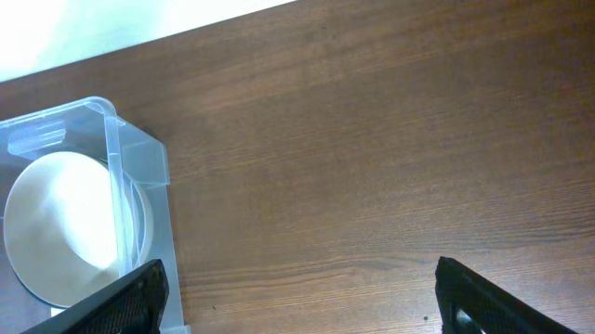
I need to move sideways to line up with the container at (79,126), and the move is 28.1 cm to the left.
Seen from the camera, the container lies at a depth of 38.7 cm.
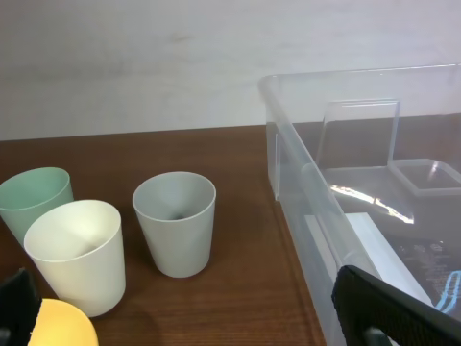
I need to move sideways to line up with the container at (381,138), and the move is 26.6 cm to the right.
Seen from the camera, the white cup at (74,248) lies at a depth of 30.2 cm.
